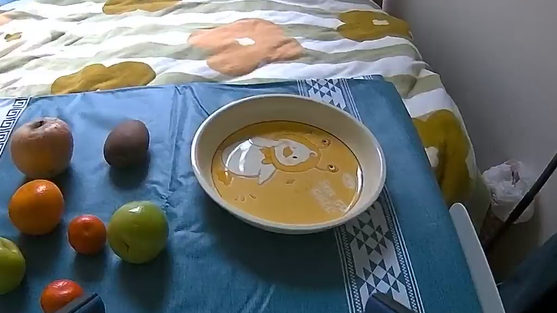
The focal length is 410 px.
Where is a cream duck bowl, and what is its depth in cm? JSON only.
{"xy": [291, 156], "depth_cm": 43.6}
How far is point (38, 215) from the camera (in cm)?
35.1
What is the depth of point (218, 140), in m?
0.44
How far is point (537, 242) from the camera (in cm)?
74.5
